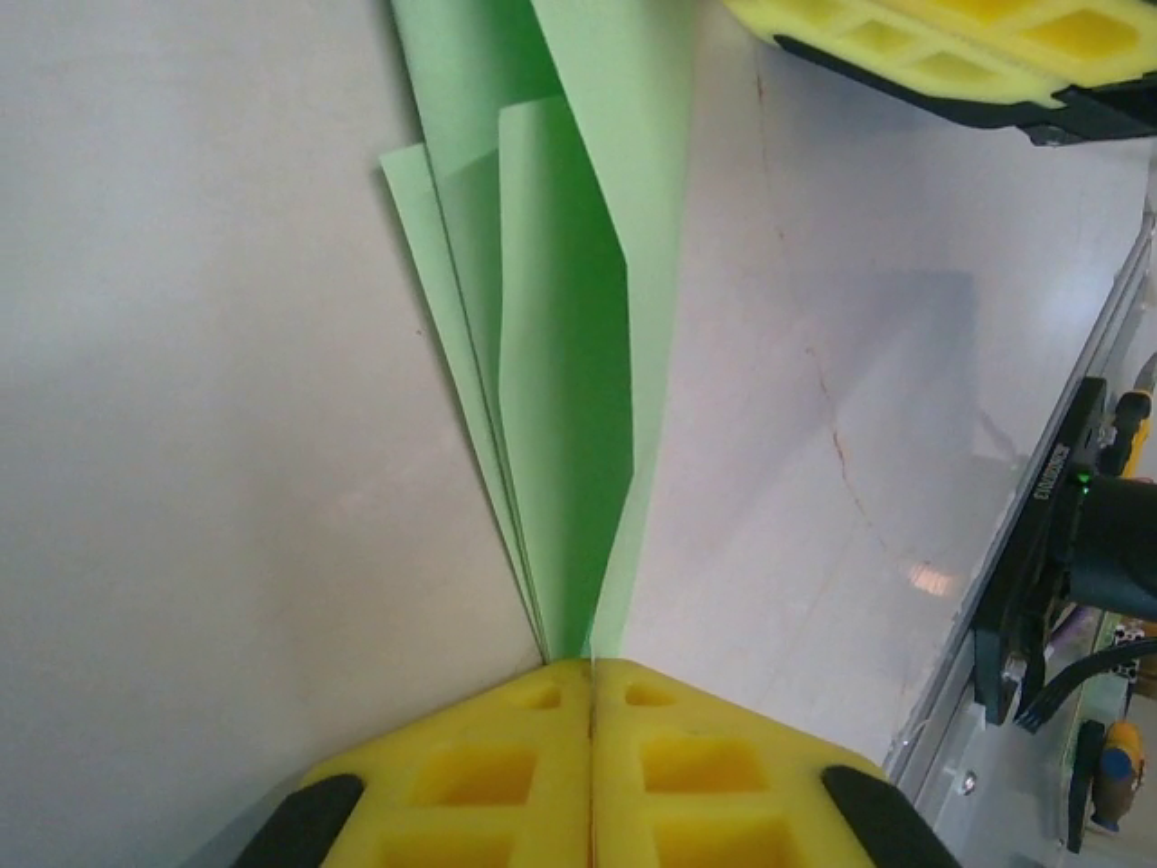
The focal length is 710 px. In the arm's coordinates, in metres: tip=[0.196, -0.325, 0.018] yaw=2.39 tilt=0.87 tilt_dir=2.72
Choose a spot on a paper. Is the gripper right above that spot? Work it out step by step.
Paper: at (579, 362)
Spot straight below the gripper: (569, 687)
Gap right in the picture: about -0.003 m
Gap up in the picture: about 0.045 m
Picture right, in the arm's axes = (cos(yaw), sin(yaw)) = (cos(2.39), sin(2.39)) = (-0.731, 0.683)
Picture up, in the arm's axes = (-sin(yaw), cos(yaw)) = (-0.683, -0.731)
Move = gap right * picture right + gap up * picture up = -0.003 * (-0.731, 0.683) + 0.045 * (-0.683, -0.731) = (-0.029, -0.035) m
Goal = tip + move = (0.196, -0.325) + (-0.029, -0.035) = (0.167, -0.360) m
Distance to move = sqrt((-0.029)^2 + (-0.035)^2) = 0.045 m
Lined up (within 0.02 m)? 0.045 >= 0.02, so no
